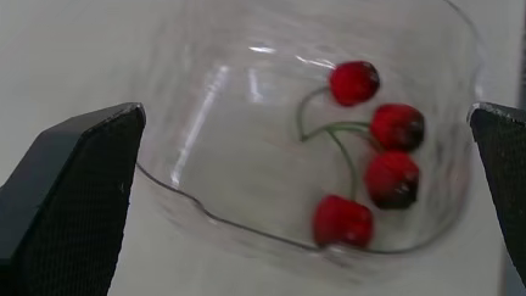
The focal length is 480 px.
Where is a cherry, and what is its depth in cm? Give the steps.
Position in the image: (391, 179)
Endpoints: (392, 151), (392, 208)
Size in pixels = 208 - 151 = 57 px
Actual size ≈ 2.9 cm
Distance from the camera = focal length * actual size / size in pixels = 480 * 2.9 / 57 = 24.4 cm
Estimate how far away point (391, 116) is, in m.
0.264
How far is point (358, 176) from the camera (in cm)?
26.2
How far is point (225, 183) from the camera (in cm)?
26.0
